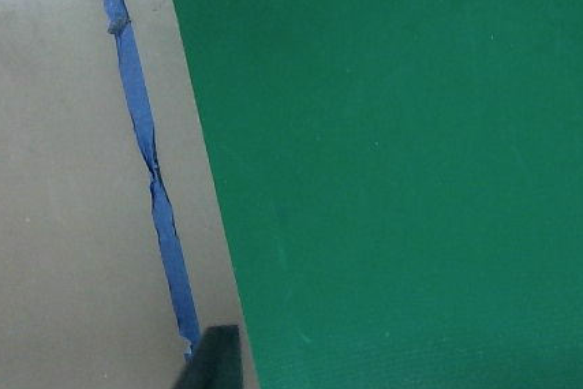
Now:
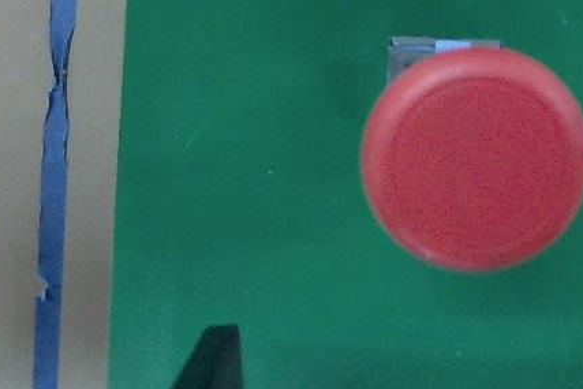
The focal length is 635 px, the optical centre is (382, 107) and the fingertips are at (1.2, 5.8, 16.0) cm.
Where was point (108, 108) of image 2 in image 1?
[201, 185]
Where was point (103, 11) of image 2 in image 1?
[174, 109]
